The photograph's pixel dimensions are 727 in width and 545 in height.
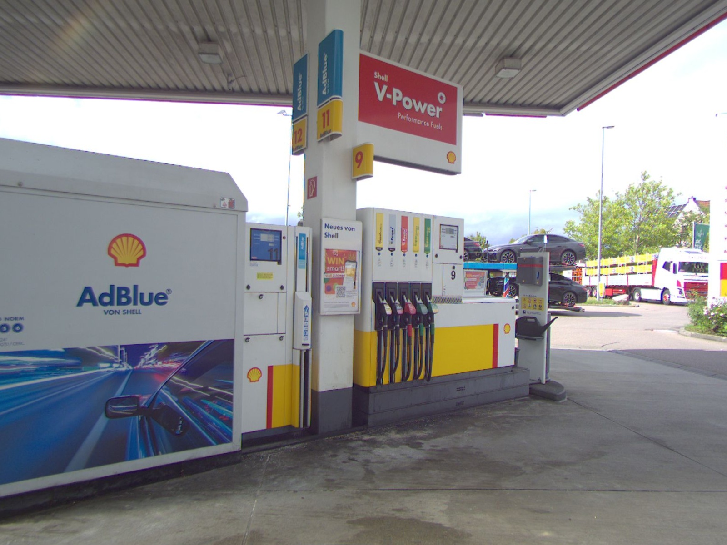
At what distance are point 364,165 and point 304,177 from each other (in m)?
0.61

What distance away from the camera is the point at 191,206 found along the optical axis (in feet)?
10.9

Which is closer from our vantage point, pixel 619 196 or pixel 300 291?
pixel 300 291

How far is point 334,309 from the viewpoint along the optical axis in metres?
4.28

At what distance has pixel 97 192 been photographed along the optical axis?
9.62 ft

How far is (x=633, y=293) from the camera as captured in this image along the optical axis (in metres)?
36.7

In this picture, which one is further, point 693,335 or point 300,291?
point 693,335

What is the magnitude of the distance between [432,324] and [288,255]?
6.14 feet

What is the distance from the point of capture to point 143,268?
124 inches

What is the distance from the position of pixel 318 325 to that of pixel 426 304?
1.21 m

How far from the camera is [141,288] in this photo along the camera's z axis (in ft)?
10.2

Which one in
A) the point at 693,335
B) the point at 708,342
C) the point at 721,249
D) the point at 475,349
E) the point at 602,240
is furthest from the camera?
the point at 602,240

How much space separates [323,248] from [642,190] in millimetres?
65545

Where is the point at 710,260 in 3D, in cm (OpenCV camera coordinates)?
(1155, -39, 1549)

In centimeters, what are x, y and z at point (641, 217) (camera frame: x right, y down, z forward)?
(3599, -690, 6004)

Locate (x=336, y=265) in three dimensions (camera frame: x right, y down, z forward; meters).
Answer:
(-0.27, -0.07, 4.24)

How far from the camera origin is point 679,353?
397 inches

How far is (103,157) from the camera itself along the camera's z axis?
3.02m

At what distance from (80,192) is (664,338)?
46.7 feet

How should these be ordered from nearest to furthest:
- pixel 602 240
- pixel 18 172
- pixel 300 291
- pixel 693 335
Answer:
pixel 18 172 < pixel 300 291 < pixel 693 335 < pixel 602 240

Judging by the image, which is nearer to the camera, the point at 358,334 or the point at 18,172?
the point at 18,172

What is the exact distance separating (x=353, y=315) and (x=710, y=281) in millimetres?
15977

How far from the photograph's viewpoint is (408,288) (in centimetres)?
472
